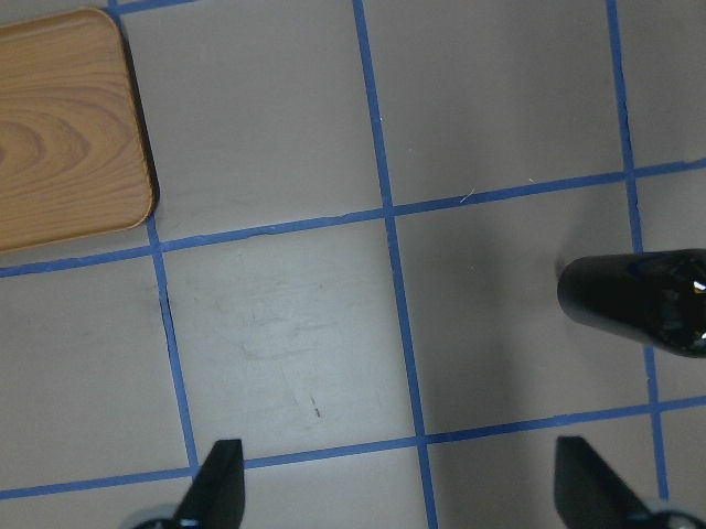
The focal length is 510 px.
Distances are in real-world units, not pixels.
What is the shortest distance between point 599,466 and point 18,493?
636 mm

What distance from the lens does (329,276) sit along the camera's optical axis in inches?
20.56

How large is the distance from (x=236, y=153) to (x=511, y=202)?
0.920ft

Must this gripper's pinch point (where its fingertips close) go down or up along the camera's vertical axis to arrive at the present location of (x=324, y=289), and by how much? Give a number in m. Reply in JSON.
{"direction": "up", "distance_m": 0.032}

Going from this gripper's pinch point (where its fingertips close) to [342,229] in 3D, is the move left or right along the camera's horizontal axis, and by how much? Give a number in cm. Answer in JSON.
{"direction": "left", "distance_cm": 2.7}

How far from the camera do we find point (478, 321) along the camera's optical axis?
20.53 inches

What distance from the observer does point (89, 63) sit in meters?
0.51

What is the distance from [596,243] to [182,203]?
0.42 metres

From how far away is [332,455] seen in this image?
0.54m

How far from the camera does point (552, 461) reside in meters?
0.53

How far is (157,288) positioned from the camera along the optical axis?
0.53 m

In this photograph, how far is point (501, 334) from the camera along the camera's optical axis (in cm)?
52.2

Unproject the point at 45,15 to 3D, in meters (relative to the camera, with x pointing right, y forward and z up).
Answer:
(-0.313, 0.508, 0.248)

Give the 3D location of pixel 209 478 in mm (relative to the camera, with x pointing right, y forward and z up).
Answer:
(-36, 123, -52)

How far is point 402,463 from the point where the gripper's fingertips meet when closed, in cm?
40.5

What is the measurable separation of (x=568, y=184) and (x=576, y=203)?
0.02 metres

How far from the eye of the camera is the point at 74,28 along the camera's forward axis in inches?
19.98

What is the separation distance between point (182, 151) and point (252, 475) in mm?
346

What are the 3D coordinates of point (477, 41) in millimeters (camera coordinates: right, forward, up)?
(117, 500, 218)

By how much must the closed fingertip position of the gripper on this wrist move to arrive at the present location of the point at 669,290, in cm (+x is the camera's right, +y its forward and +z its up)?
(18.8, 16.7, 4.1)

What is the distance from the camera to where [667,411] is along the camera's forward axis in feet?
1.71

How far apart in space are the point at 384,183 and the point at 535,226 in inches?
6.21
